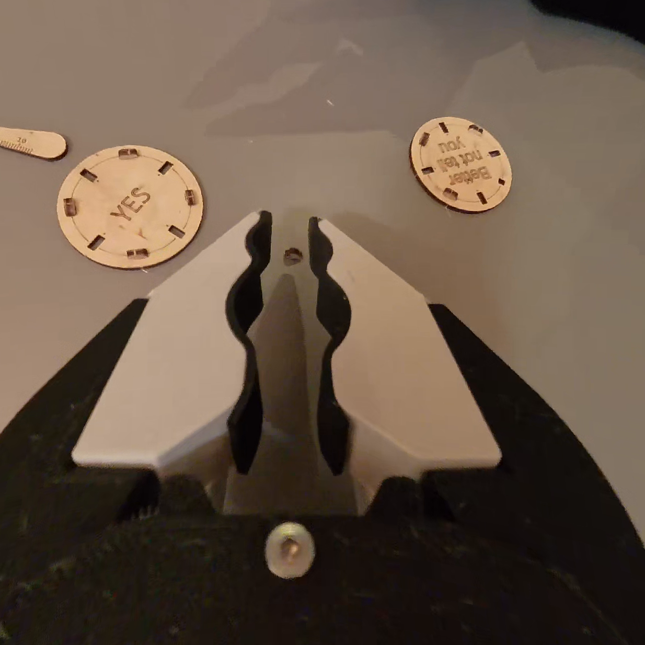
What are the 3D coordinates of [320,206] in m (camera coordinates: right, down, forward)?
(-0.002, -0.053, 0.178)

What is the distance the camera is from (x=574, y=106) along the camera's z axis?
9.20 inches

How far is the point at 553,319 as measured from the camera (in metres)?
0.197

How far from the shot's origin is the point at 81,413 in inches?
2.80

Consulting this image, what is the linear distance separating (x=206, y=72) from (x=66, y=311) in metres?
0.122

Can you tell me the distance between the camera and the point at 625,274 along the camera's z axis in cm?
21.4

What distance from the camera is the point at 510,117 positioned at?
21.9 centimetres

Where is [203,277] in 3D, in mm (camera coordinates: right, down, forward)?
(-30, -12, 101)

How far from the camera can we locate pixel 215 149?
0.170 metres

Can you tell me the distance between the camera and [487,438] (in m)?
0.073

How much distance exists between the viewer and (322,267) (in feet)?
0.408

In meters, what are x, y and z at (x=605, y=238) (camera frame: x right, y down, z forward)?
(0.141, -0.045, 0.216)

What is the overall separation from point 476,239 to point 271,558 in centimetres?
17.5

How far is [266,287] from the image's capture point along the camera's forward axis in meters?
0.165
